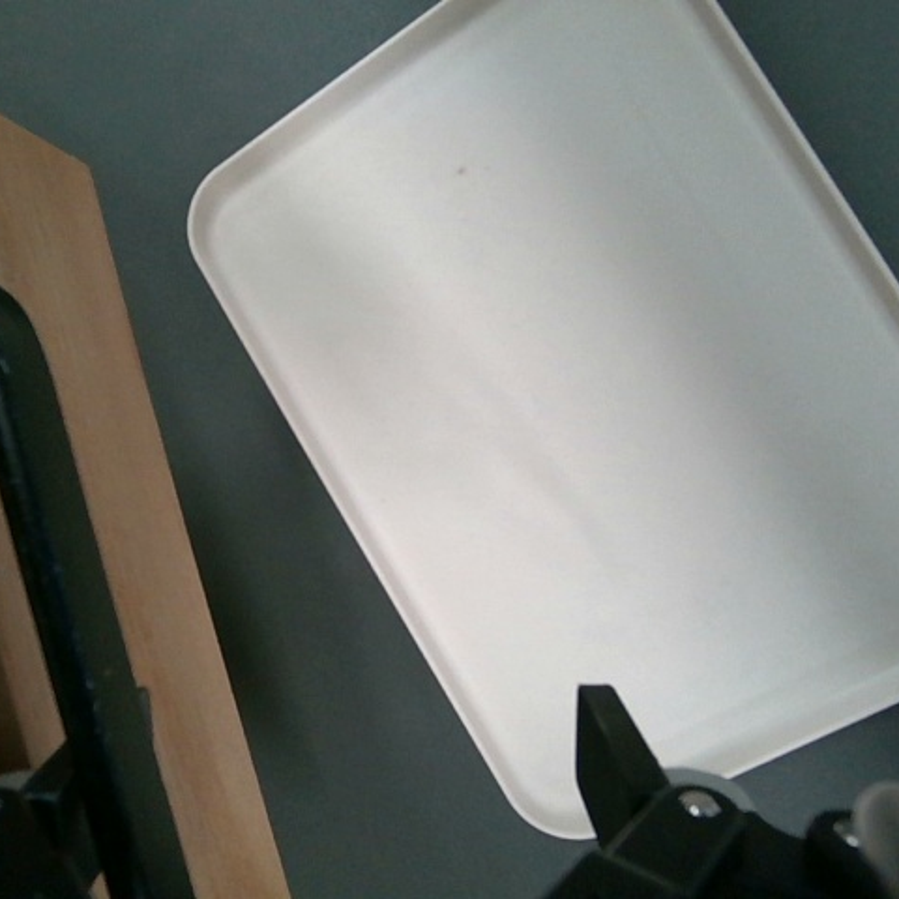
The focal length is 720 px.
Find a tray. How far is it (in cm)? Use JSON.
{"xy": [641, 435], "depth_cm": 34.2}
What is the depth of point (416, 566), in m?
0.367
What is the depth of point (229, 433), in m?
0.384
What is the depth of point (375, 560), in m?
0.370
